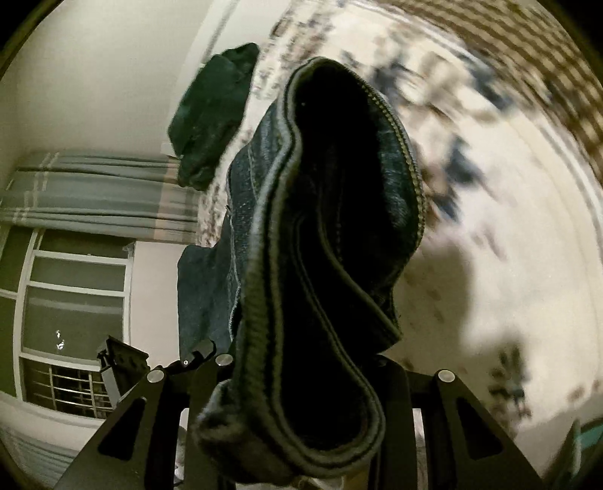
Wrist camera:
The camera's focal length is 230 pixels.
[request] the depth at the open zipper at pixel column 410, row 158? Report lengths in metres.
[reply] The open zipper at pixel column 410, row 158 appears at a camera distance of 0.08 meters.
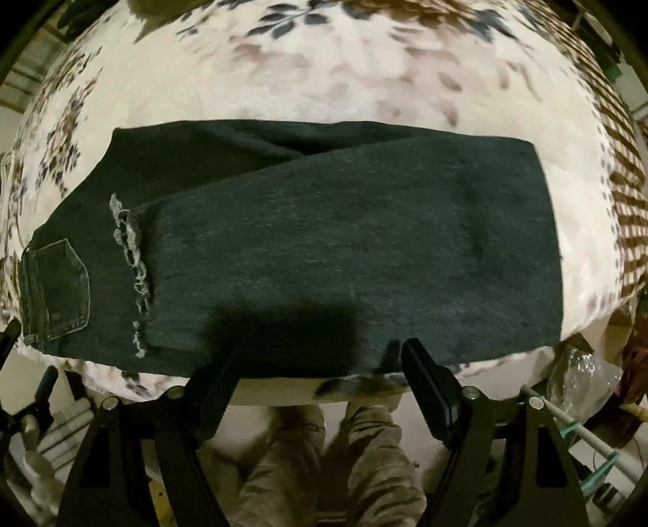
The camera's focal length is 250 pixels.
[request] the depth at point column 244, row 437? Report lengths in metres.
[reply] Point column 244, row 437 appears at a camera distance of 0.57 meters.
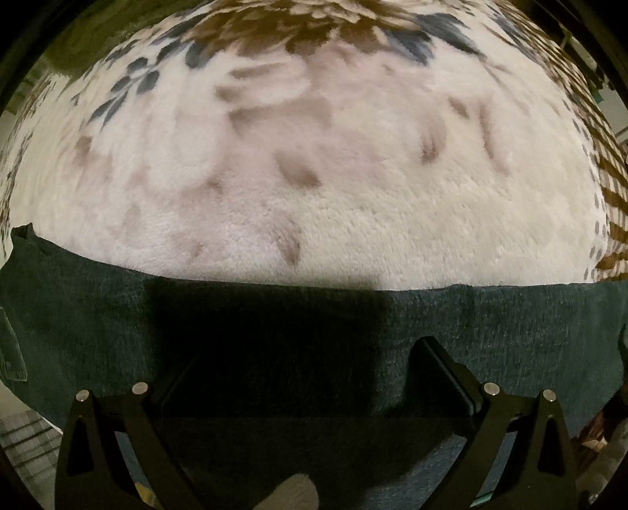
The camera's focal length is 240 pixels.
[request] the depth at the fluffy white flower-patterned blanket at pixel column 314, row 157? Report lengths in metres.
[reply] The fluffy white flower-patterned blanket at pixel column 314, row 157 appears at a camera distance of 0.09 meters.
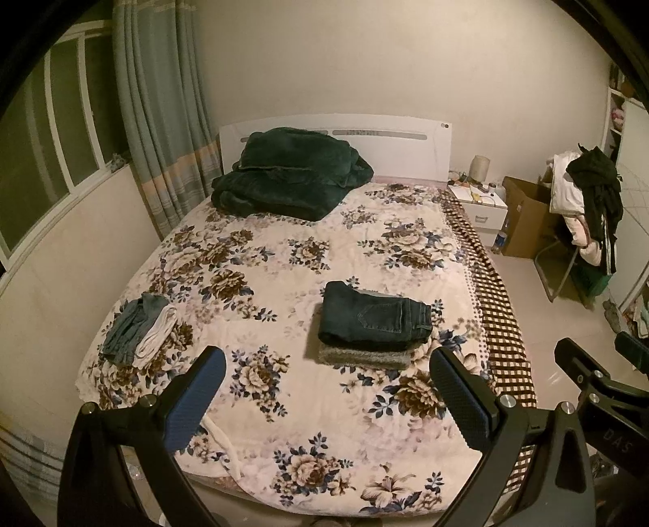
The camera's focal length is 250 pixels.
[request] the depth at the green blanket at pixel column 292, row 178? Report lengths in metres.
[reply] The green blanket at pixel column 292, row 178 appears at a camera distance of 1.31 meters.
